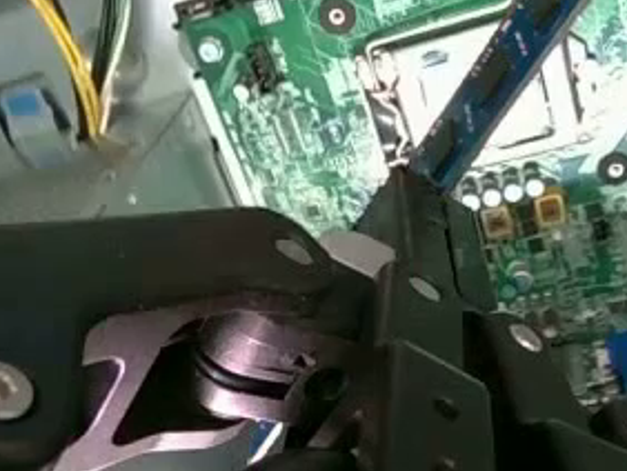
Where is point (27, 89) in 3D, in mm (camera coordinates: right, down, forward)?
(-102, -52, 322)

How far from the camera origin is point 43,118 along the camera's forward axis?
0.327 m

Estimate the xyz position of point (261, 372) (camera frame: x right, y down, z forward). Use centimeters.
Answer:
(-0.7, 1.7, 11.1)

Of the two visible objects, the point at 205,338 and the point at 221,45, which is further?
the point at 221,45

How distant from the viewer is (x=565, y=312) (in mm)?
323

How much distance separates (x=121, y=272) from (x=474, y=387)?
0.041 metres

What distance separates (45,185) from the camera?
0.274 meters

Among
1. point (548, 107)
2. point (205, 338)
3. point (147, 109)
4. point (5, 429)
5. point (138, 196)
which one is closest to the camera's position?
point (5, 429)

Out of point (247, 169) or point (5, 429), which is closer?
point (5, 429)

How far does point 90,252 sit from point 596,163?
0.769 feet

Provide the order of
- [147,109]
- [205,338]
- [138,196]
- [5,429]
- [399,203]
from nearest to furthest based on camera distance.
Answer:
[5,429]
[205,338]
[399,203]
[138,196]
[147,109]

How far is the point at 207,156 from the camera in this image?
312 millimetres

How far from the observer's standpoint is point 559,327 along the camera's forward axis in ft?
1.067

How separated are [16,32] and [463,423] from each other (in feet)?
0.876

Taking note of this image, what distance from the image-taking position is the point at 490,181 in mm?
298

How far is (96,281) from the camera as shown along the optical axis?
91 mm

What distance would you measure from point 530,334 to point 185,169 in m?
0.182

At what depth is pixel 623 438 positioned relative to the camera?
0.113 meters

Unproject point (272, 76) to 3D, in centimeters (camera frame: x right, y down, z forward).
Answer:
(-1.3, -5.2, 29.5)

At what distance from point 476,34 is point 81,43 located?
131mm

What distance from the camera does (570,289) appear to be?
31.8 centimetres

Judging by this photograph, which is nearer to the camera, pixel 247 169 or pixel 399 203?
pixel 399 203

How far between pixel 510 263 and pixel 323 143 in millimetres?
81
